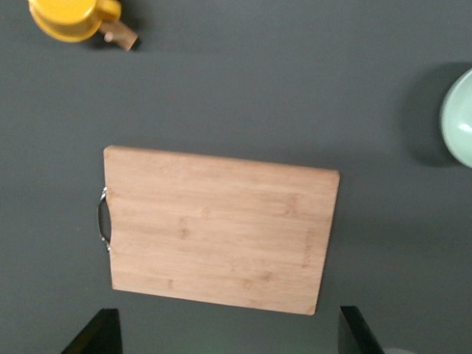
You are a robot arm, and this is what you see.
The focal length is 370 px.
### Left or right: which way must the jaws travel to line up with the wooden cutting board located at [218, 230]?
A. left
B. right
A. left

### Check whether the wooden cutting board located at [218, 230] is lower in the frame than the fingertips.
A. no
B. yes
A. no

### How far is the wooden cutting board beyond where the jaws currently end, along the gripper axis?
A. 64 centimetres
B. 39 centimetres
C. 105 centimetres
B. 39 centimetres

